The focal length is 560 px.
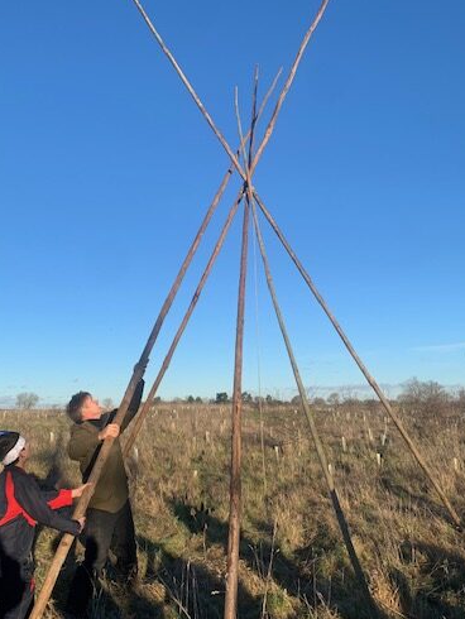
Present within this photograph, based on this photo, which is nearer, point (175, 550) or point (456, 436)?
point (175, 550)

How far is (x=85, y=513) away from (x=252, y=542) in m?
2.66

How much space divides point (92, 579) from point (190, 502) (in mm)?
3696

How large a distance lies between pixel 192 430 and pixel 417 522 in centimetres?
1116

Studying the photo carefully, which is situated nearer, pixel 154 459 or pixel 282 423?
pixel 154 459

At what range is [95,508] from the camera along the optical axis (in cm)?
442

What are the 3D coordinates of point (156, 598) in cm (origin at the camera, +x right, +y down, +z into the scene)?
(-65, 247, 476)

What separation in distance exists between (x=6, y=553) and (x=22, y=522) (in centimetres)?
20

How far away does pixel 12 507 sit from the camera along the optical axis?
3.48 m

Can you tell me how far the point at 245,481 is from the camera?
30.0 feet

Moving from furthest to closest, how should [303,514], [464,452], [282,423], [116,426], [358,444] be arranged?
1. [282,423]
2. [358,444]
3. [464,452]
4. [303,514]
5. [116,426]

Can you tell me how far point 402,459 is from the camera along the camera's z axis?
10784 millimetres

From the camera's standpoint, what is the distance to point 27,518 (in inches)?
140

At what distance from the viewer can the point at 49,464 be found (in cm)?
1023

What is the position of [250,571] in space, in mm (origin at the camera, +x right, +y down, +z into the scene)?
(173, 2503, 5328)

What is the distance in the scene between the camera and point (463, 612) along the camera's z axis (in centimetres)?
437

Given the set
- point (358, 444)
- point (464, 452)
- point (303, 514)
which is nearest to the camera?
point (303, 514)

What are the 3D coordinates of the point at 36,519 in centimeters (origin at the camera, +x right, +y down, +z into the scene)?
(-126, 135, 354)

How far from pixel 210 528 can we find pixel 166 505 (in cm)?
107

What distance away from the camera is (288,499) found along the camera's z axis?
304 inches

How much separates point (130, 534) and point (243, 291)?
2.40m

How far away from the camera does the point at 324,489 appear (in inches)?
325

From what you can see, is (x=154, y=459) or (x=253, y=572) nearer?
(x=253, y=572)
